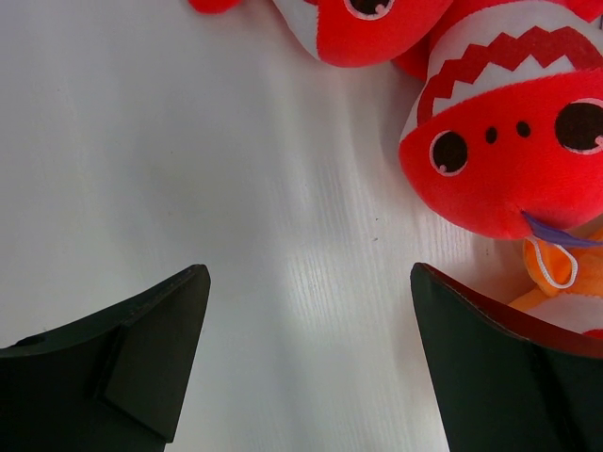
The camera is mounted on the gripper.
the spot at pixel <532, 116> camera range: 0.163 metres
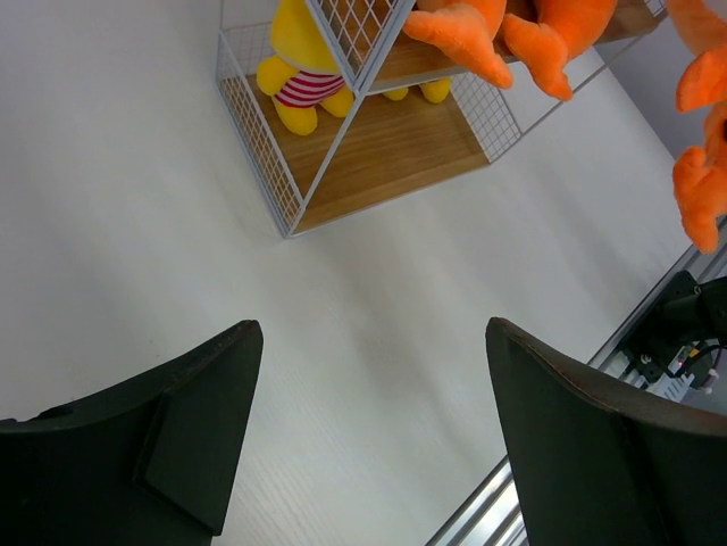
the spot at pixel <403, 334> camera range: 0.491 metres
